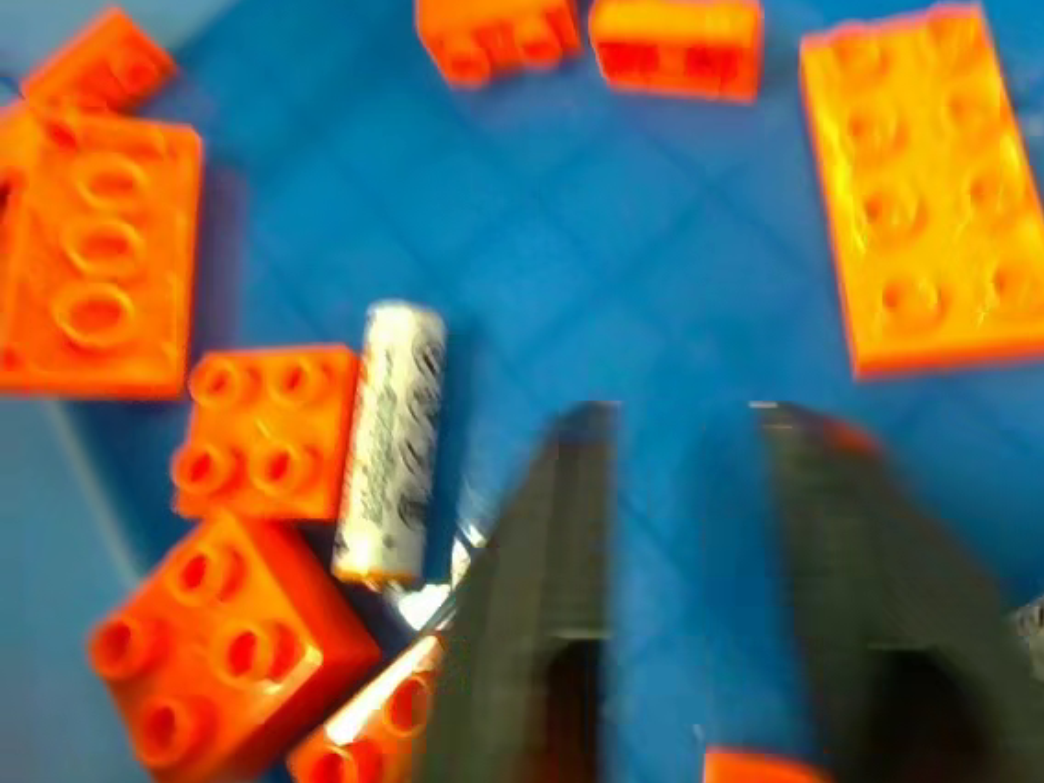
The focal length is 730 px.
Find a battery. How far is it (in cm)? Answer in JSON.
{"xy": [377, 554], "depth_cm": 12.1}
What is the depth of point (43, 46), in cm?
17.3
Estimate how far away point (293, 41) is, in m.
0.180
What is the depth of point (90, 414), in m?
0.153
